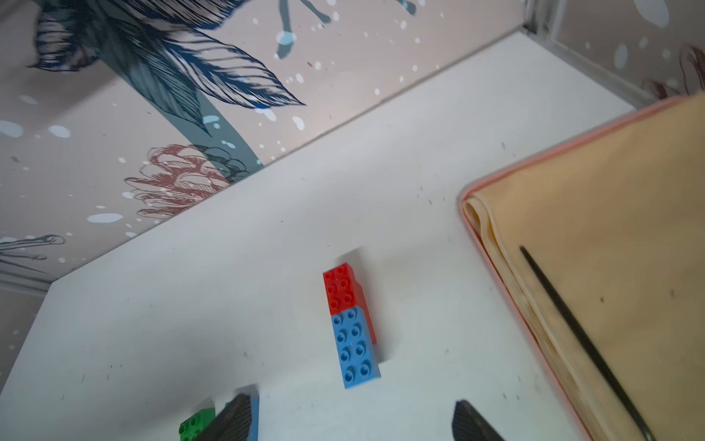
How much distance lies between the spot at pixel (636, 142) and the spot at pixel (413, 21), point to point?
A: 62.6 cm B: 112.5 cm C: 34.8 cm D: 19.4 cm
C
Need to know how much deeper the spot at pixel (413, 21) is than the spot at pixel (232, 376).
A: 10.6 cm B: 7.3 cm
A
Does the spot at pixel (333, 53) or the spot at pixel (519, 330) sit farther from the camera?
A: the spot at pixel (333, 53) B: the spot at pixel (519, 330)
A
